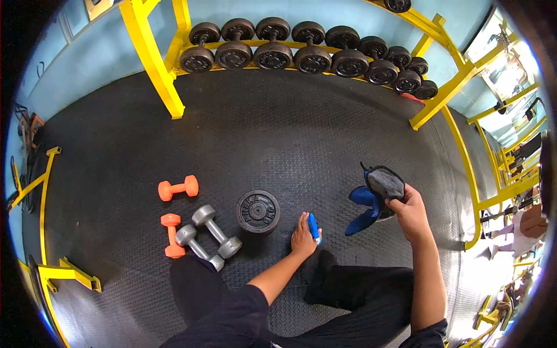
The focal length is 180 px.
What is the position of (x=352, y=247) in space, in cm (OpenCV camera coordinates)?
(32.2, 31.2, 69.8)

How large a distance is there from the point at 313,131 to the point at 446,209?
3.656 ft

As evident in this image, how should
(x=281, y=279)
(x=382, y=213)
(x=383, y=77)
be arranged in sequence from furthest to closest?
(x=383, y=77) → (x=281, y=279) → (x=382, y=213)

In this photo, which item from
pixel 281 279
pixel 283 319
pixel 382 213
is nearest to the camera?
pixel 382 213

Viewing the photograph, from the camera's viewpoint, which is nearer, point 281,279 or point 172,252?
point 281,279

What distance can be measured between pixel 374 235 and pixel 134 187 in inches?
46.66

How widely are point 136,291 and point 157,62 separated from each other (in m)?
1.010

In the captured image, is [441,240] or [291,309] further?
[441,240]

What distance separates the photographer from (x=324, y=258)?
67.0 cm

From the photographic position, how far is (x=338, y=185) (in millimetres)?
790

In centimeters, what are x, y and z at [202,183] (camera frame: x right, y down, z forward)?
(-34.3, 3.1, 74.3)

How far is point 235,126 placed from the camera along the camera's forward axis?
83.4 centimetres

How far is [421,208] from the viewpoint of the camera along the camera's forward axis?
25.5cm

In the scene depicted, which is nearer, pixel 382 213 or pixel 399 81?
pixel 382 213

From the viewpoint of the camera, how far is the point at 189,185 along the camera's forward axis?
64.5cm

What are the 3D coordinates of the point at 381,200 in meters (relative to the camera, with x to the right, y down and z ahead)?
(0.217, 0.052, 0.335)

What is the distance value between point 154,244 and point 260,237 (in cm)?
48.9

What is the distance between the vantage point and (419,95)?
2.468 feet

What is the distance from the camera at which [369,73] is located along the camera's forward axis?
68.2 cm

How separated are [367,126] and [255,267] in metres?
0.952

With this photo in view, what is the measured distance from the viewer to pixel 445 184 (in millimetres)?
881

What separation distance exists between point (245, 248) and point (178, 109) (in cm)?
74.6

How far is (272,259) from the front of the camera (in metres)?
0.656
